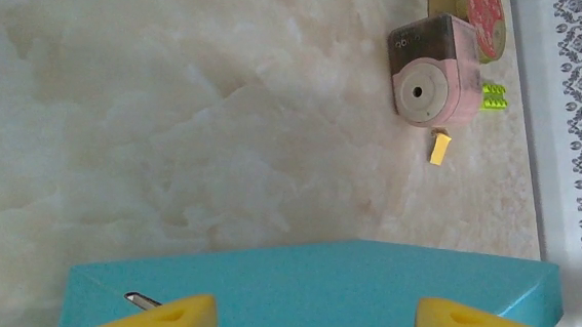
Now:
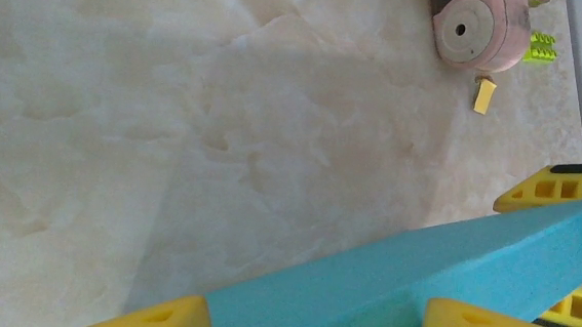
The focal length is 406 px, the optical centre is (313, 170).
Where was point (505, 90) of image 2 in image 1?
[459, 140]
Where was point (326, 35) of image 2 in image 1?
[289, 101]
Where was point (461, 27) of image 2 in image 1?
[418, 89]
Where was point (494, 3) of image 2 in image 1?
[448, 70]
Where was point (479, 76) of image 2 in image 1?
[435, 130]
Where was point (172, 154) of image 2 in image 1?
[130, 235]
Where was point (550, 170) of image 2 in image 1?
moved
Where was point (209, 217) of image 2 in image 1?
hidden
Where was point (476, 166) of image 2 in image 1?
[432, 216]
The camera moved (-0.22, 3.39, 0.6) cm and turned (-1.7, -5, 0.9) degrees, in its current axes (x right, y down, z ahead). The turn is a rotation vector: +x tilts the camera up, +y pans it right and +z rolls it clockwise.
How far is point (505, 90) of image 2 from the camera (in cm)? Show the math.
Match in image 1: (459, 140)
Lens distortion: small
With the camera's turn undone = (459, 140) rotated by (1.7, 5, -0.9) degrees = (500, 124)
Parallax in y = 124 - 90 = 34 px
Pixels from centre = 124 - 170 = -46 px
Depth = (focal length · move down - pixels from centre · move ahead) / parallax = (406 · 3.39 - (-46) · 0.6) / 34 = (1376.34 - (-27.6)) / 34 = 1403.94 / 34 = 41.3 cm
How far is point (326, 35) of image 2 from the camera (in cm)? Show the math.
Match in image 1: (289, 101)
Lens distortion: small
With the camera's turn undone = (289, 101) rotated by (1.7, 5, -0.9) degrees = (323, 89)
Parallax in y = 89 - 35 = 54 px
Pixels from centre = 89 - 170 = -81 px
Depth = (focal length · move down - pixels from centre · move ahead) / parallax = (406 · 3.39 - (-81) · 0.6) / 54 = (1376.34 - (-48.6)) / 54 = 1424.94 / 54 = 26.4 cm
